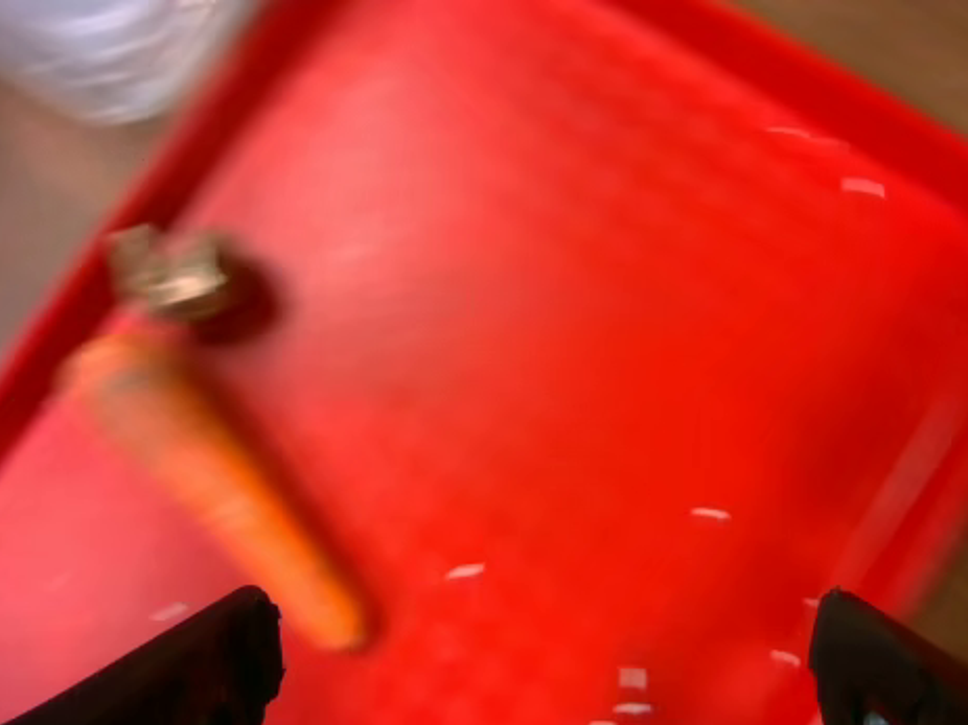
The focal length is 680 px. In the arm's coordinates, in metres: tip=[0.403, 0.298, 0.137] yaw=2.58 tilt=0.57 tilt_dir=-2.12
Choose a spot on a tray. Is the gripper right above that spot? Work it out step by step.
Tray: pixel (640, 383)
Going straight down, the gripper lands at: (549, 531)
Gap right in the picture ≈ 0.031 m
Gap up in the picture ≈ 0.052 m
Picture right, in the arm's axes = (cos(yaw), sin(yaw)) = (cos(2.58), sin(2.58)) = (-0.846, 0.533)
Picture up, in the arm's axes = (-sin(yaw), cos(yaw)) = (-0.533, -0.846)
Move = gap right × picture right + gap up × picture up = 0.031 × (-0.846, 0.533) + 0.052 × (-0.533, -0.846) = (-0.054, -0.027) m
New position = tip + move = (0.403, 0.298) + (-0.054, -0.027) = (0.349, 0.271) m
Length of the move = √((-0.054)² + (-0.027)²) = 0.060 m
Lined up (within 0.02 m)? 0.060 ≥ 0.02, so no
